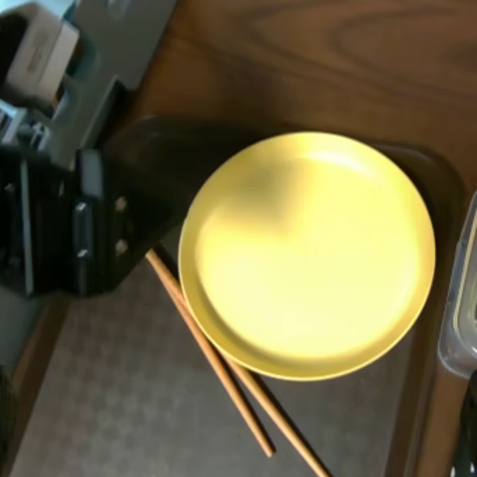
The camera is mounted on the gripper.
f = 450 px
How much reach is still needed along the approach axis to get level with the plate at [307, 248]? I need it in cm. The plate at [307, 248]: 24.3 cm.
Does the plate at [307, 248] lie left or right of the jaws? Looks like right.
